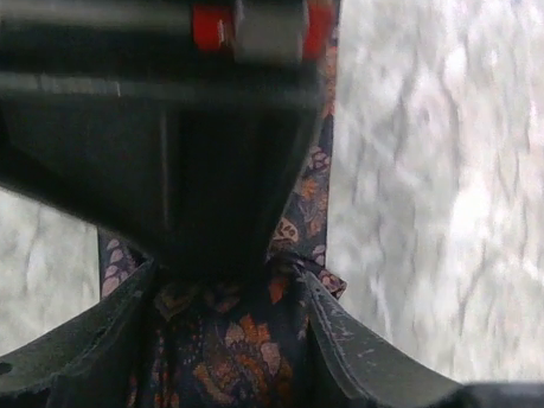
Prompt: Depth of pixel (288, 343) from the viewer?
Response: Approximately 116mm.

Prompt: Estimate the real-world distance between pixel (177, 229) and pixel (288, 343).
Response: Approximately 38mm.

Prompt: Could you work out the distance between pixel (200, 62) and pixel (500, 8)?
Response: Approximately 155mm.

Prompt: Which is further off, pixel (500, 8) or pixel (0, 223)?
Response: Pixel (500, 8).

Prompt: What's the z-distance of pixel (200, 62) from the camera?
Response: Approximately 65mm.

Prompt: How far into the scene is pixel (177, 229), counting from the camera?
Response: Approximately 101mm.

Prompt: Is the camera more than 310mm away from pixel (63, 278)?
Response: No.

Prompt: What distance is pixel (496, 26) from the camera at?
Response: Approximately 181mm.

